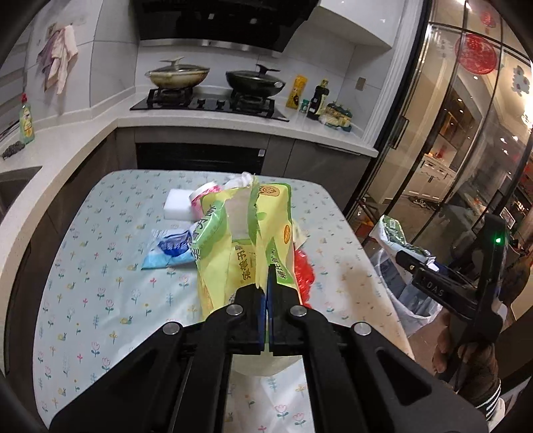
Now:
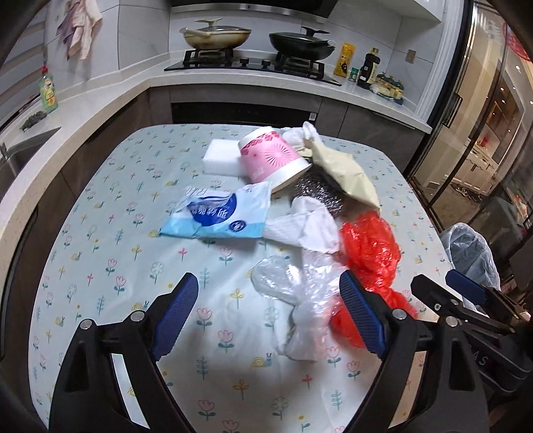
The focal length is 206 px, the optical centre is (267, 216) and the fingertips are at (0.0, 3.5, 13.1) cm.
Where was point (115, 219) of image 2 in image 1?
[99, 256]
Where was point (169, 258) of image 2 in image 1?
[143, 285]
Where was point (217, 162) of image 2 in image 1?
[174, 210]
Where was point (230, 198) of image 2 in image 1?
[187, 234]
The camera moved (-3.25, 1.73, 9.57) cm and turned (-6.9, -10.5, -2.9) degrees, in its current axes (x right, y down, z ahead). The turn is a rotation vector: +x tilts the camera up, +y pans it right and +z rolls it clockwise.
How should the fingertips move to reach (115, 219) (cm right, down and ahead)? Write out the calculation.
In image 1: (99, 256)
Lens distortion: too large to triangulate
Depth by eye ≈ 23.8 cm
Right of the camera ≈ -21.9 cm
Down from the camera ≈ 0.4 cm
Offset = (right, down, depth) − fingertips = (-21.9, 0.4, 23.8) − (0.0, 3.5, 13.1) = (-21.9, -3.1, 10.7) cm
Between the fingers? no
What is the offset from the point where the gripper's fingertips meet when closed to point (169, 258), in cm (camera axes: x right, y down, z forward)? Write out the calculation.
In image 1: (143, 285)
Lens distortion: too large to triangulate
Depth by eye ≈ 21.6 cm
Right of the camera ≈ -11.4 cm
Down from the camera ≈ 4.9 cm
Offset = (right, down, depth) − fingertips = (-11.4, 4.9, 21.6) − (0.0, 3.5, 13.1) = (-11.4, 1.4, 8.5) cm
Between the fingers? no
